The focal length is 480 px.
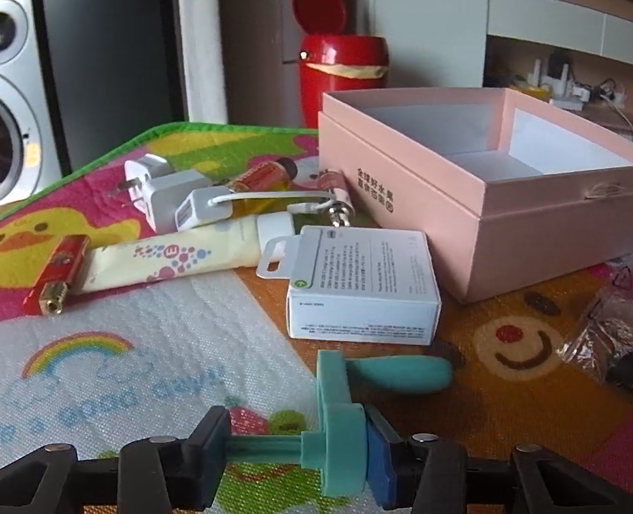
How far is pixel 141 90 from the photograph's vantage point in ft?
3.760

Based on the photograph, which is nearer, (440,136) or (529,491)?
(529,491)

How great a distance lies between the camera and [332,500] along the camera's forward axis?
5.89 inches

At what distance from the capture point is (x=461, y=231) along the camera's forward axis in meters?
0.232

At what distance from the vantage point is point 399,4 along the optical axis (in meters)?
1.522

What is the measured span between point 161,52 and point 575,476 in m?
1.256

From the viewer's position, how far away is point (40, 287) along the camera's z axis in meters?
0.235

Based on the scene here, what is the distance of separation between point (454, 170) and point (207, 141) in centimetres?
29.5

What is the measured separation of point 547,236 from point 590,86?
237.8 cm

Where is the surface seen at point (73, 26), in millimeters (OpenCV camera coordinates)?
(-610, -613, 1014)

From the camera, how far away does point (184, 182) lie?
29.8cm

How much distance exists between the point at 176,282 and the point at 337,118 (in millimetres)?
175

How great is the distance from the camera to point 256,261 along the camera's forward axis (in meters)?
0.256

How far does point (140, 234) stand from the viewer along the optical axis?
30.9cm

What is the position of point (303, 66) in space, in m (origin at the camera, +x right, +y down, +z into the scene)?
(-0.031, -0.536, 1.262)

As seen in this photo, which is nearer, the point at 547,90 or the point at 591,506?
the point at 591,506

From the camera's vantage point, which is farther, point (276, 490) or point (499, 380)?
point (499, 380)

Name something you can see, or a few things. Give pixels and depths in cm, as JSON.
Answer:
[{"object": "teal crank handle", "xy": [340, 424], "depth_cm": 12.2}, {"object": "white carton", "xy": [362, 282], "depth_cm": 21.7}, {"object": "cream tube", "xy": [174, 258], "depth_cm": 25.2}, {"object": "colourful play mat", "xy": [136, 365], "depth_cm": 20.0}, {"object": "red bin", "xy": [340, 67], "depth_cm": 120.0}, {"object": "red lighter", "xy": [58, 274], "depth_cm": 24.5}]
